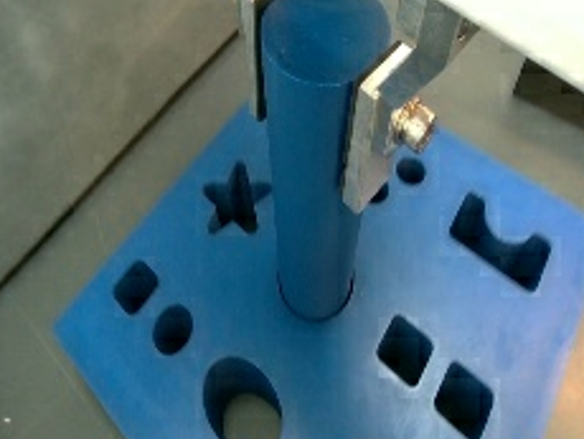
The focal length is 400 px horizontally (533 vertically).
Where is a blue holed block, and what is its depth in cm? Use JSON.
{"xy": [430, 397], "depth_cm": 19.4}
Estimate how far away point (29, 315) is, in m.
0.286
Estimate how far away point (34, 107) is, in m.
0.303
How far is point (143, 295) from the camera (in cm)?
25.6
